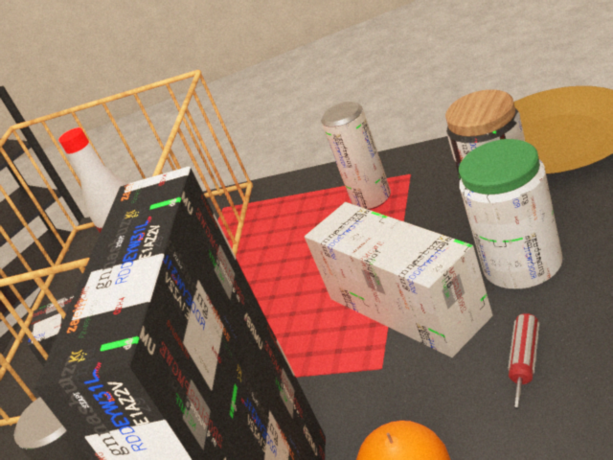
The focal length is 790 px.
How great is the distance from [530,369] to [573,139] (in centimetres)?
38.6

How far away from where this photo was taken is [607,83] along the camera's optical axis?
2.447 metres

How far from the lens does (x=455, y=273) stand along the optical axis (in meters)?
0.736

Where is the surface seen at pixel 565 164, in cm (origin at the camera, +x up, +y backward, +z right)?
(7.8, -93.8, 30.6)

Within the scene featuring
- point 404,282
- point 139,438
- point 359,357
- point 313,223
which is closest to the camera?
point 139,438

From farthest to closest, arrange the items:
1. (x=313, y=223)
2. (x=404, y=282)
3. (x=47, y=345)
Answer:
(x=313, y=223)
(x=47, y=345)
(x=404, y=282)

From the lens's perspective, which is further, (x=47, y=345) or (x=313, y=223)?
(x=313, y=223)

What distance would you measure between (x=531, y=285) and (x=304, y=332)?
246 mm

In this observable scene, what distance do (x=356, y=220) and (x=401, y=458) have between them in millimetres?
294

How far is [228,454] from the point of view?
510mm

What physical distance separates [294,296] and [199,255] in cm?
38.8

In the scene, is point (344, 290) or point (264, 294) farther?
point (264, 294)

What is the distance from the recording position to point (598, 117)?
0.998 metres

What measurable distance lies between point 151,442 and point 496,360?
0.400 m

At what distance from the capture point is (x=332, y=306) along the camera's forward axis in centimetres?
88.9

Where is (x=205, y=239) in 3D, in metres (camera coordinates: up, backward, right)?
(-0.007, -0.566, -0.072)

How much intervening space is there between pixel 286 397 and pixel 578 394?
25.3 cm

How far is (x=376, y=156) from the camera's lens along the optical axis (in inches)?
38.76

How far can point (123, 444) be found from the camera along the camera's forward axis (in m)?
0.450

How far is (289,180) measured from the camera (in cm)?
114.3

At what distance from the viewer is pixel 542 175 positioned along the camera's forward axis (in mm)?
751

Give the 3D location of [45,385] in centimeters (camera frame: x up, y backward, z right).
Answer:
(-8.3, -42.4, -14.0)
